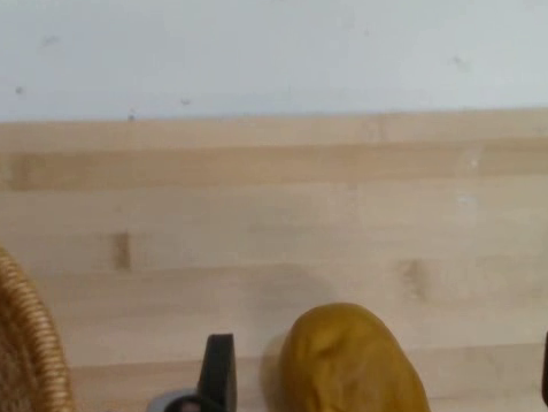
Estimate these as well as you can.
**is the board seen at (348,210) closer than 19 cm to the camera**
No.

**How much more depth does the surface at (62,234) have than the potato seen at (355,383), in cm?**
About 8.0 cm.

**What distance separates the surface at (14,249) from the camera, in cm?**
I'd estimate 35.5 cm.

**Let me know the depth of the surface at (37,5). [cm]**
Around 45.3 cm.

**How far into the scene is the surface at (275,259), counting from the camera, in cm?**
The depth is 36.6 cm.

**distance from camera to the surface at (112,394), in cm?**
About 32.6 cm from the camera.

